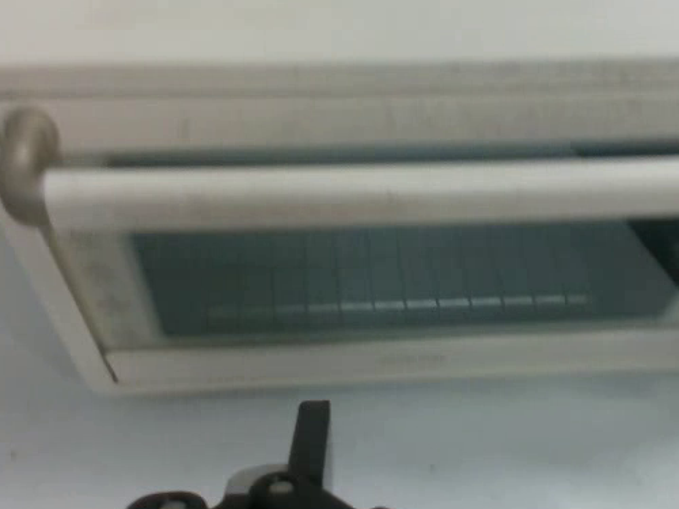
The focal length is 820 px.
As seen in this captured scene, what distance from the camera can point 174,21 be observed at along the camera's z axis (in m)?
0.35

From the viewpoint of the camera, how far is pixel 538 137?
0.38m

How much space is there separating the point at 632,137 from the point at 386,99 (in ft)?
0.39

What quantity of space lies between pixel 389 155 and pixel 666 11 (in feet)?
0.46

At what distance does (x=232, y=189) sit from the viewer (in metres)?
0.33

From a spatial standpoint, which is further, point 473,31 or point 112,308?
point 112,308

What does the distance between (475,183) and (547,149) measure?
71mm

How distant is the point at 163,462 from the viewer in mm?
545

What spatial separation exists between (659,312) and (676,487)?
0.12 meters

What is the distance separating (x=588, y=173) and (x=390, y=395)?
276 millimetres

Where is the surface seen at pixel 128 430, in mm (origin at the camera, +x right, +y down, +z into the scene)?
(-141, 118, 557)

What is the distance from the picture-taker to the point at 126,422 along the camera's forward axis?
55.9cm

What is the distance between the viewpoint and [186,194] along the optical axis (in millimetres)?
326

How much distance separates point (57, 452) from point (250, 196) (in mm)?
305

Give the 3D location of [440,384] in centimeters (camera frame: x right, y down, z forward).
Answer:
(7.1, 9.2, 57.5)

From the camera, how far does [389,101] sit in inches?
14.10

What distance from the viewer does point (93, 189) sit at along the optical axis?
0.32 m

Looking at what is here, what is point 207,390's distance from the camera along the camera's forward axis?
538 mm

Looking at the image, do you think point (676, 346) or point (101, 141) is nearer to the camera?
point (101, 141)

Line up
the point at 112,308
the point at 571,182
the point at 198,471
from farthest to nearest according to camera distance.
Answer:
the point at 198,471
the point at 112,308
the point at 571,182

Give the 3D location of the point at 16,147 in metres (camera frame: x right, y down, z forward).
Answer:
(-0.127, -0.042, 0.335)

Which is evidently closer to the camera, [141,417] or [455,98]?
[455,98]

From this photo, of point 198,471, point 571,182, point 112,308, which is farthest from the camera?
point 198,471
